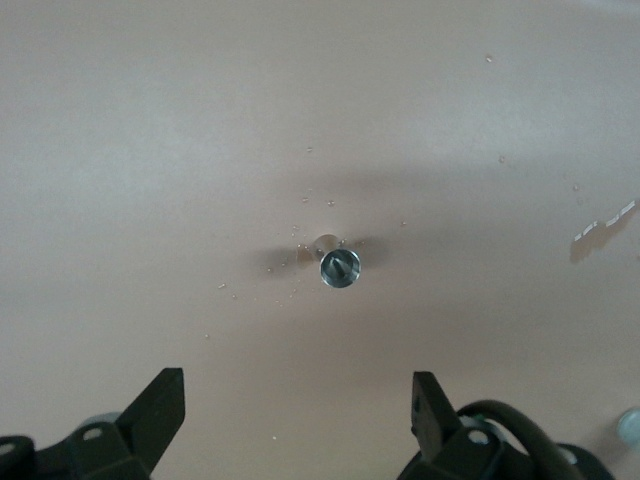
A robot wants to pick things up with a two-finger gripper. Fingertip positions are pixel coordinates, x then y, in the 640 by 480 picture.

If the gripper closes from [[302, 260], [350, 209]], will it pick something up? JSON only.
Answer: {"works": false, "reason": "slips"}

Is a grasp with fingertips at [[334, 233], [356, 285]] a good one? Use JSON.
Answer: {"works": true}

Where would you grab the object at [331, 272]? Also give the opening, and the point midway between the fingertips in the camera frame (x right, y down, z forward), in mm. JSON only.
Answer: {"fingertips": [[313, 278], [360, 248]], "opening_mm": 70, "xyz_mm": [18, 24, 488]}

